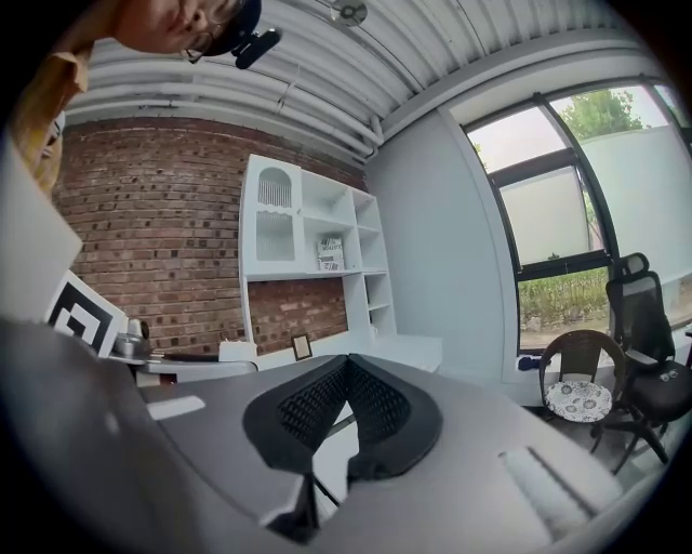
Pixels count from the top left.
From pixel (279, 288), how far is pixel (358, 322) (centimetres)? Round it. Estimated: 57 cm.
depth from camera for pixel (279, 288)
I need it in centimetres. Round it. Maybe 99 cm.
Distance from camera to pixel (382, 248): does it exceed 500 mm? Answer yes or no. yes
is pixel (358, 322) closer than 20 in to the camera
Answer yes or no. no
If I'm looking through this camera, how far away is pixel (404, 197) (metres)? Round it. The depth is 1.37 m.
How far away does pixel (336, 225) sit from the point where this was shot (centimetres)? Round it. Roughly 103 cm.
